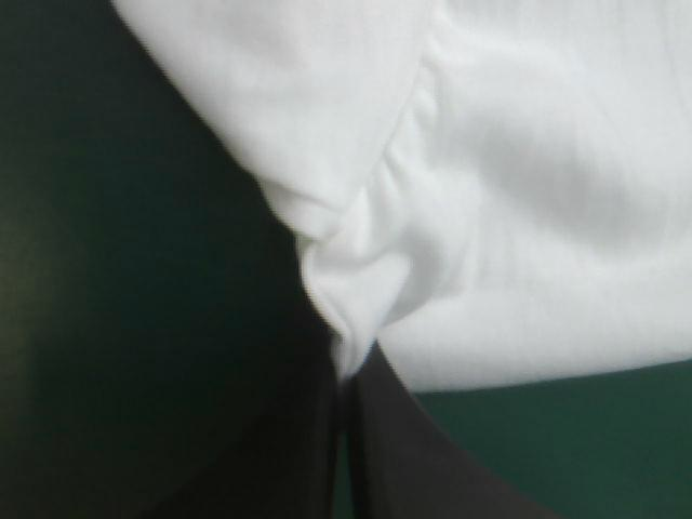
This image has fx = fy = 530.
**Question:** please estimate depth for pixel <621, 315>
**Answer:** approx. 13.0 cm

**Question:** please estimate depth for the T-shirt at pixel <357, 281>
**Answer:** approx. 10.5 cm

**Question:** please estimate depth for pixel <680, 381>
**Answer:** approx. 14.0 cm

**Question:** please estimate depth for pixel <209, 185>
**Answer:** approx. 11.8 cm

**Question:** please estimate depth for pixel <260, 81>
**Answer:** approx. 9.1 cm

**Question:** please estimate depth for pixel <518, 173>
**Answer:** approx. 11.6 cm

